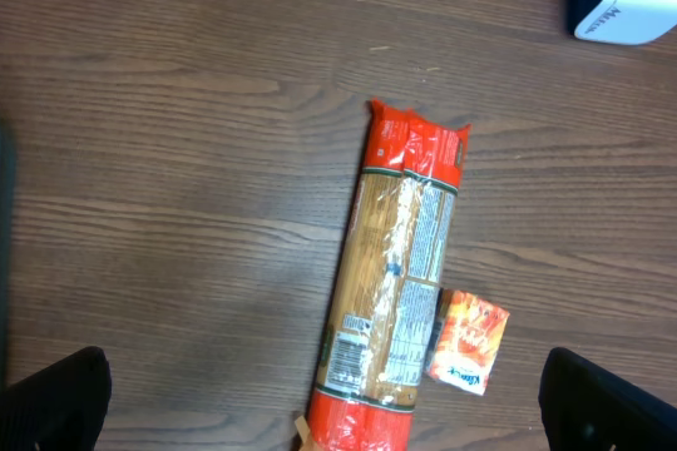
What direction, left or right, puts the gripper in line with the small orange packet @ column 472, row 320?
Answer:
Right.
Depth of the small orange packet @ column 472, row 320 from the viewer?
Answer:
33.3 cm.
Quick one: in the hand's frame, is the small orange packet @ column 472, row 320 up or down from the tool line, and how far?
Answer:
14.3 cm down.
